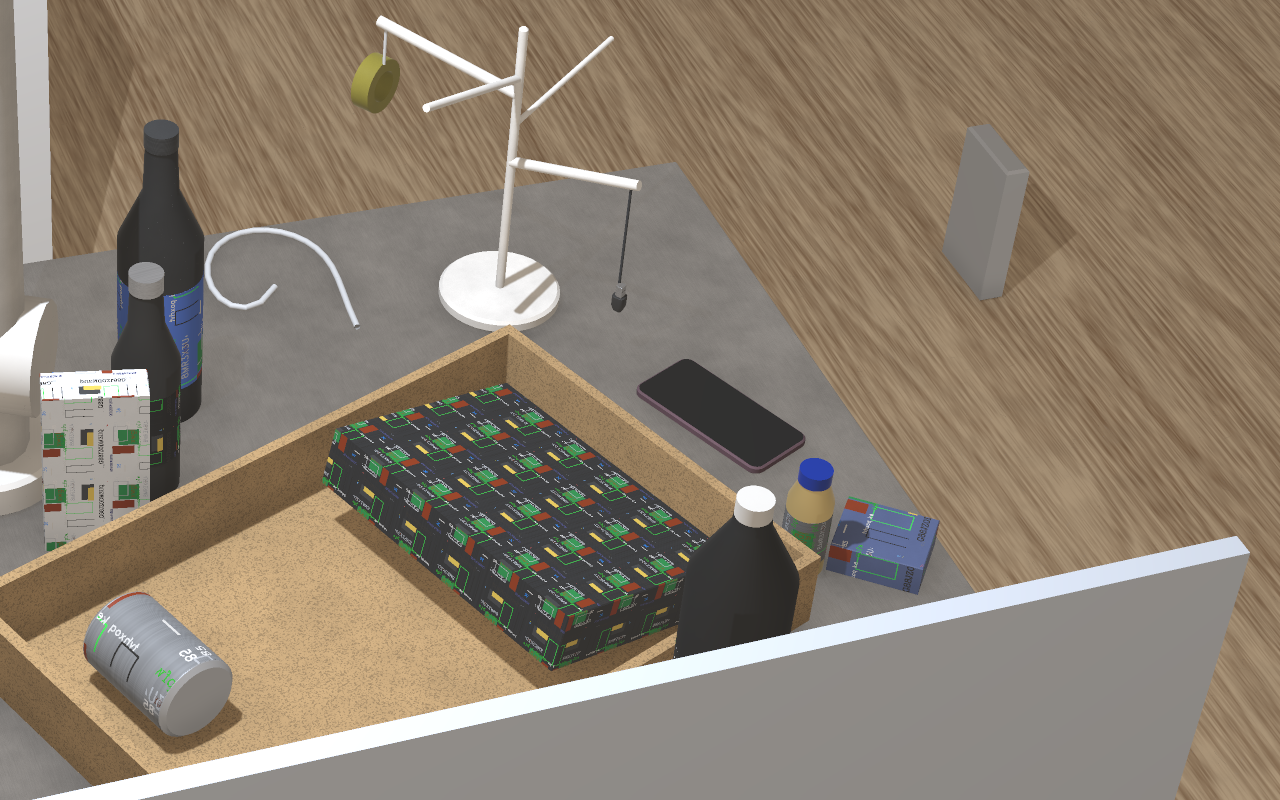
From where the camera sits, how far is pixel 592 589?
2.57m

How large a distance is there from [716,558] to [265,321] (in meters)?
0.74

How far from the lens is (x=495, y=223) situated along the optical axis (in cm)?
310.7

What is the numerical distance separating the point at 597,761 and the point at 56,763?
1.725 feet

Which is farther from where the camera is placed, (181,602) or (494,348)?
(494,348)

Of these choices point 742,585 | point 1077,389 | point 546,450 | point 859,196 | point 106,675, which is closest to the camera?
point 742,585

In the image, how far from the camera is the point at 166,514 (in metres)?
2.63

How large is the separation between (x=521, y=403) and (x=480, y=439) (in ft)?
0.28

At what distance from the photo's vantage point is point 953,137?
4.81m

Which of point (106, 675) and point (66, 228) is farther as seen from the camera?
point (66, 228)

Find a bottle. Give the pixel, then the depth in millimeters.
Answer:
(811, 506), 2693 millimeters

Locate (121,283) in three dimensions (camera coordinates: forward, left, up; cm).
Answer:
(273.2, 45.7, 10.3)

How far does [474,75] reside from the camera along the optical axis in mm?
2874

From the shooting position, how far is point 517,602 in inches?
100.77

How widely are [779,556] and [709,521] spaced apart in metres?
0.37

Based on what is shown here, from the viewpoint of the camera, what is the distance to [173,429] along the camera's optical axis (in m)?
2.70

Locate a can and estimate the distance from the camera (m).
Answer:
(157, 664), 2.480 m

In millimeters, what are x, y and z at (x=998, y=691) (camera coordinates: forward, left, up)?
(2326, -269, -219)

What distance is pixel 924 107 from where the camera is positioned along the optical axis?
191.56 inches
